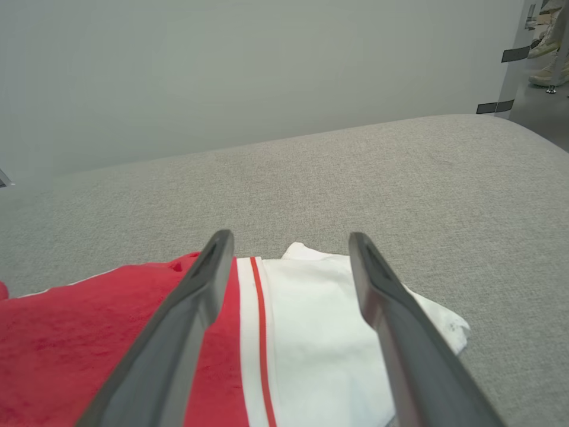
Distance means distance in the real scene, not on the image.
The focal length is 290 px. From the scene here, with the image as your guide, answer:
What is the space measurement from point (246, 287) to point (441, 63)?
0.548 m

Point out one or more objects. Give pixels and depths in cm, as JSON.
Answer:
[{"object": "pale wall", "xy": [198, 77], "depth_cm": 55.2}]

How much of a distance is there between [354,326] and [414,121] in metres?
0.345

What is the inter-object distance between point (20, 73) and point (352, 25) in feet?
2.167

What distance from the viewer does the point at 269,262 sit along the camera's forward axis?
0.680 feet

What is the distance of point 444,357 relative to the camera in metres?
0.064

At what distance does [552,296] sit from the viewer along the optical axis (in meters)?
0.178

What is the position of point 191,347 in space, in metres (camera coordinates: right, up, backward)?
(-0.023, -0.033, -0.070)

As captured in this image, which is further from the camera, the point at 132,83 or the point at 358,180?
the point at 132,83

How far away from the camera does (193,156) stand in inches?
16.62

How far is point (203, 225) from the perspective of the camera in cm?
27.2

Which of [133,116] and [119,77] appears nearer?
[119,77]

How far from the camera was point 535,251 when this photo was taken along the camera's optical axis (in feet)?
0.671

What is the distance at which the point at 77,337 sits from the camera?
0.448ft

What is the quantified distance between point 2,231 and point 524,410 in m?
0.489

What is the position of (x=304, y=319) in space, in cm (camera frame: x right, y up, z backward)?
(1.2, -6.2, -17.0)

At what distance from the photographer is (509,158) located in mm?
301

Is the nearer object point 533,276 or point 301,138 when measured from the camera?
point 533,276
